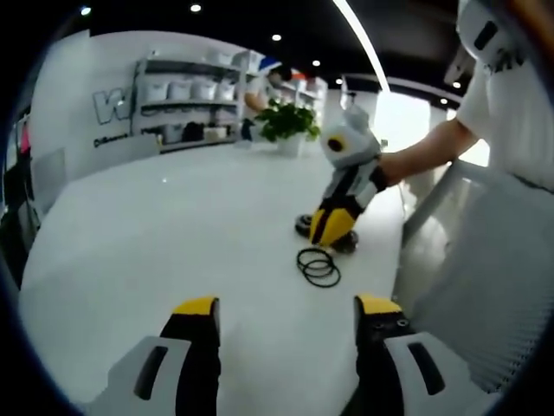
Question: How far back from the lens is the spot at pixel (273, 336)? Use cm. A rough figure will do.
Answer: 13cm

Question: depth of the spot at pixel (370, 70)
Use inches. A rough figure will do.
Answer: 123in

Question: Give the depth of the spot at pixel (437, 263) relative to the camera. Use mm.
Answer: 191mm

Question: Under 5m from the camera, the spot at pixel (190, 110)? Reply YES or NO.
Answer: YES

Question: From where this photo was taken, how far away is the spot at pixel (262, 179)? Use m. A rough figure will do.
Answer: 0.51m

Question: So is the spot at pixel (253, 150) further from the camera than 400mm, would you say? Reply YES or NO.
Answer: YES

